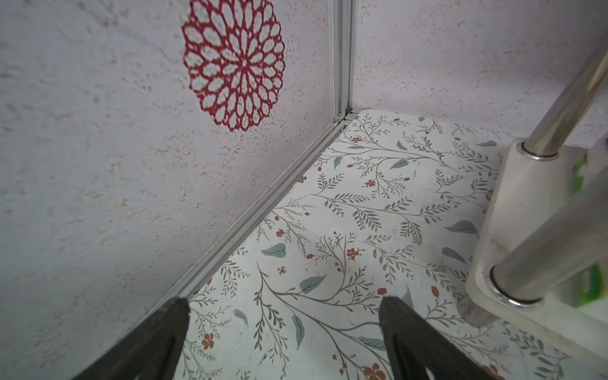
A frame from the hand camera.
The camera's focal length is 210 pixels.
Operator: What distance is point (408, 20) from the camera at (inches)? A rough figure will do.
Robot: around 14 in
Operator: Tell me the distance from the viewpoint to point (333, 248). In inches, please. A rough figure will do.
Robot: around 10 in
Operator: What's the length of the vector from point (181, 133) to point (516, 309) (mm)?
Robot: around 329 mm
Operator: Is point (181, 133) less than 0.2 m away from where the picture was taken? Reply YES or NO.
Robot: NO
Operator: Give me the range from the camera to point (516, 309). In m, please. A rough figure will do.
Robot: around 0.14 m
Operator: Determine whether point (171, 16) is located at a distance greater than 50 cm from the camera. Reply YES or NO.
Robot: NO
